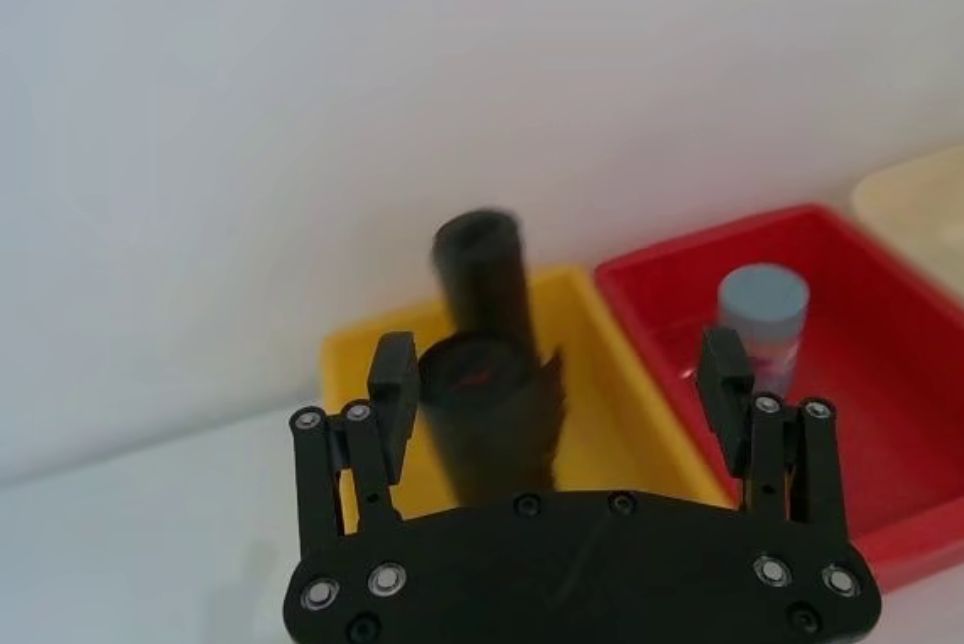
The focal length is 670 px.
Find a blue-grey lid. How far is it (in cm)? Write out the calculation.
Location: (763, 300)
Edges: (717, 297), (806, 305)
Apparent span = √((806 − 717)² + (305 − 297)²) = 89 px
Actual span ≈ 5.0 cm
Depth = focal length × actual span ÷ apparent span = 670 × 5.0 ÷ 89 = 37.6 cm
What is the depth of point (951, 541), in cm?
28.5
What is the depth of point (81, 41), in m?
0.316
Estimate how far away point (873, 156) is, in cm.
51.2
